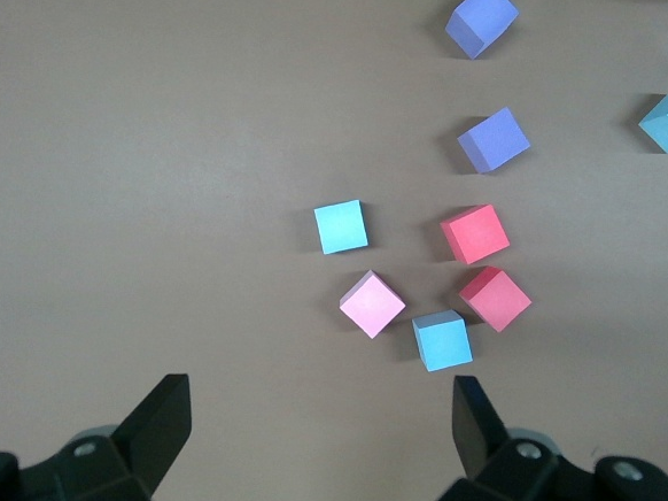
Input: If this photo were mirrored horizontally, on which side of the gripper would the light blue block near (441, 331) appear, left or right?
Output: left
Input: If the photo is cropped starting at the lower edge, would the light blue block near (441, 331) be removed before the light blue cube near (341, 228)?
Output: yes
